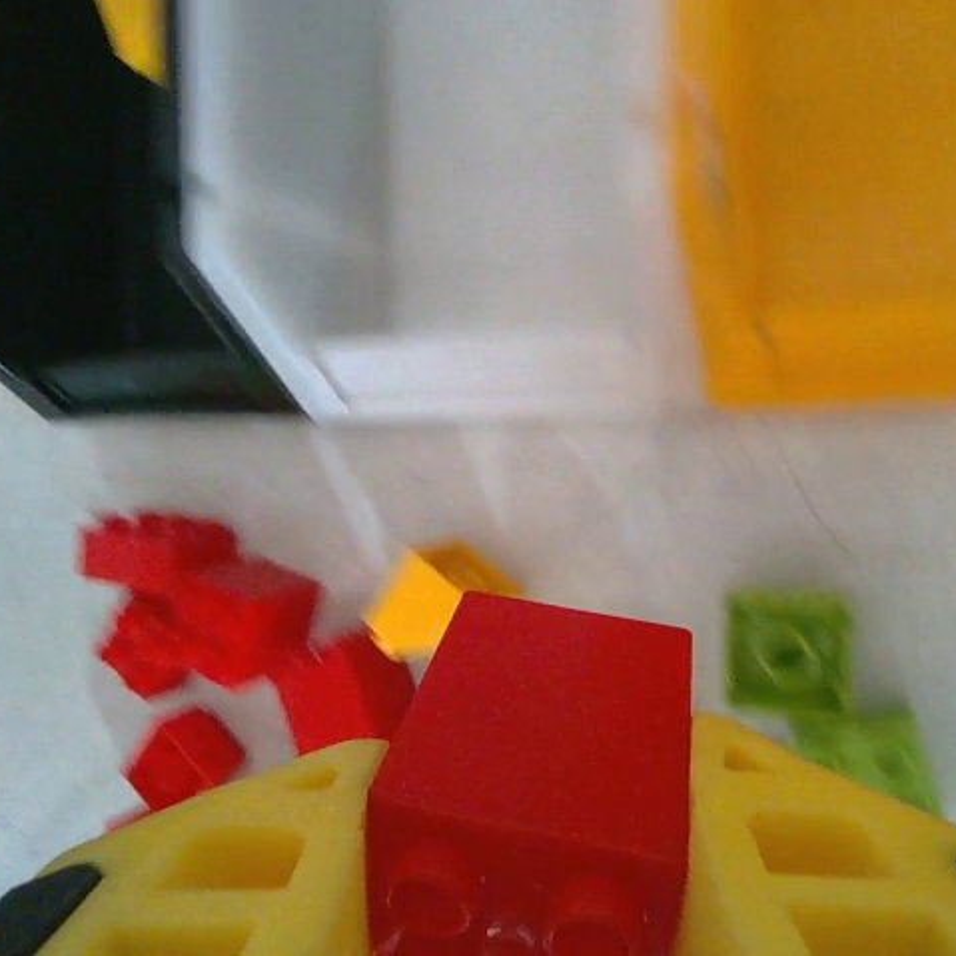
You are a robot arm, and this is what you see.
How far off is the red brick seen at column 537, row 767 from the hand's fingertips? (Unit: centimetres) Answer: It's 2 centimetres.
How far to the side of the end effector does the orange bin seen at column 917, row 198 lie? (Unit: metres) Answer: It comes to 0.10 metres to the right.
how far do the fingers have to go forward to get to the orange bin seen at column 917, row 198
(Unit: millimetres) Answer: The orange bin seen at column 917, row 198: 142 millimetres.
